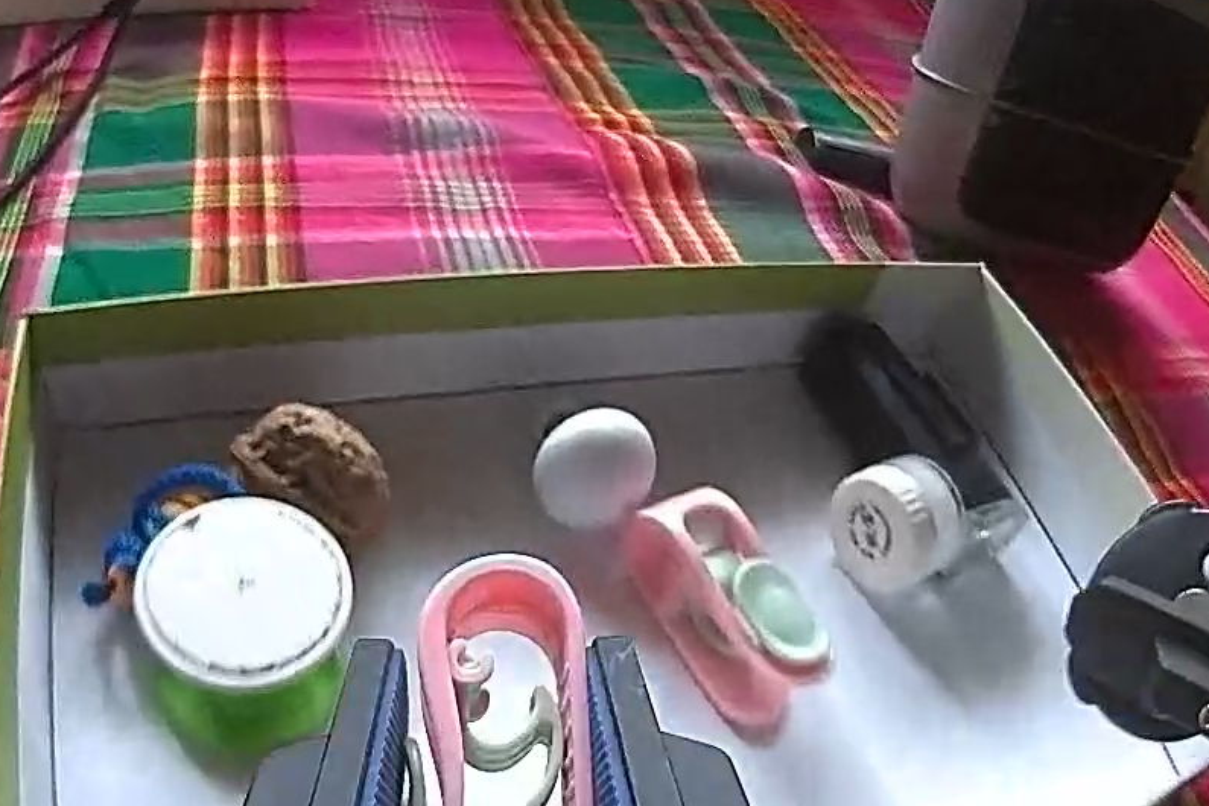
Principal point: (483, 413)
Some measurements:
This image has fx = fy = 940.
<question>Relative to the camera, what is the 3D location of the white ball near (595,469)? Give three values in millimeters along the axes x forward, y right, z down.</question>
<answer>(183, 21, 8)</answer>
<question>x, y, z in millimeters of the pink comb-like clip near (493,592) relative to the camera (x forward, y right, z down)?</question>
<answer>(121, 1, 22)</answer>
